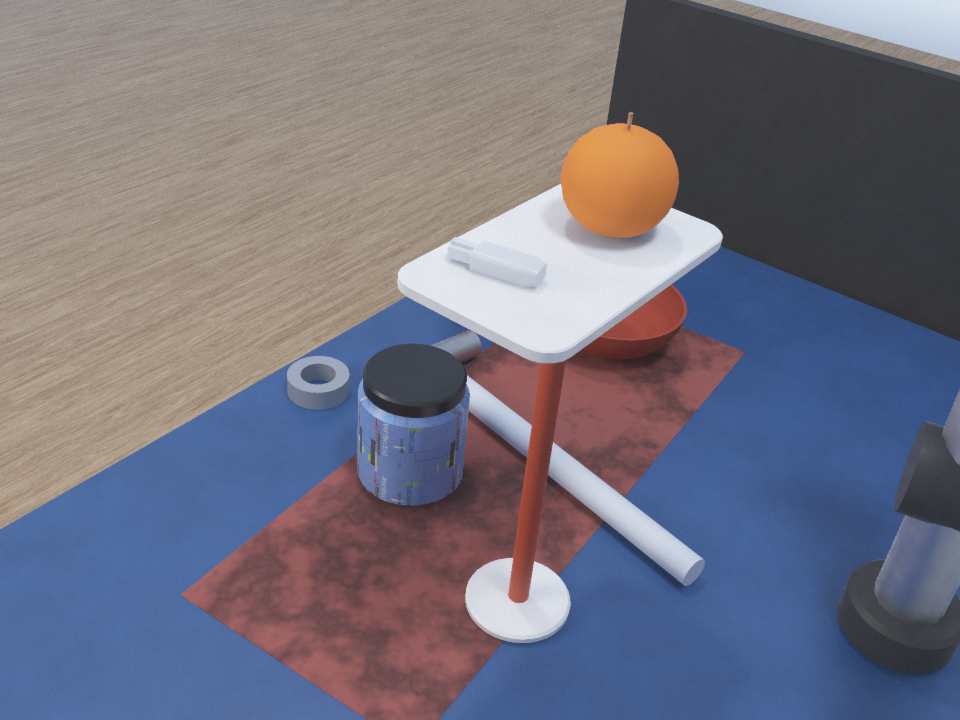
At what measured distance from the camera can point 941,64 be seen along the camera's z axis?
464.7cm

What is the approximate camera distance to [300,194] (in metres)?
3.109

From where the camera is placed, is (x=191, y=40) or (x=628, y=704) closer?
(x=628, y=704)

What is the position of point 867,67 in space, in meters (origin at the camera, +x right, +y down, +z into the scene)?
(0.411, -0.310, 1.079)

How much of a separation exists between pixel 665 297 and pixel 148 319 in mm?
1769

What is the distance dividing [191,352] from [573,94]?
2141mm

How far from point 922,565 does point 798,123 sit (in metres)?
0.617

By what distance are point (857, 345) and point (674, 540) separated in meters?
0.414

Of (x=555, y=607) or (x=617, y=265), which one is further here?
(x=555, y=607)

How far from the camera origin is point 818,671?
0.723 m

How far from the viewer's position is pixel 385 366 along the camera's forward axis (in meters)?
0.797

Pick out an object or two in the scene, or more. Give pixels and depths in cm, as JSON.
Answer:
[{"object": "hammer", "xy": [578, 475], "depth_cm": 83.5}]

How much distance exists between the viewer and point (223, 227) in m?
2.907

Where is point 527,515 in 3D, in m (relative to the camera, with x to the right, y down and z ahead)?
(0.032, 0.105, 0.690)

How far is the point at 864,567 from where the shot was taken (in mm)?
761

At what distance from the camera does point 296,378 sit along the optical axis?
0.920 m

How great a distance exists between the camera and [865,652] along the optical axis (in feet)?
2.401
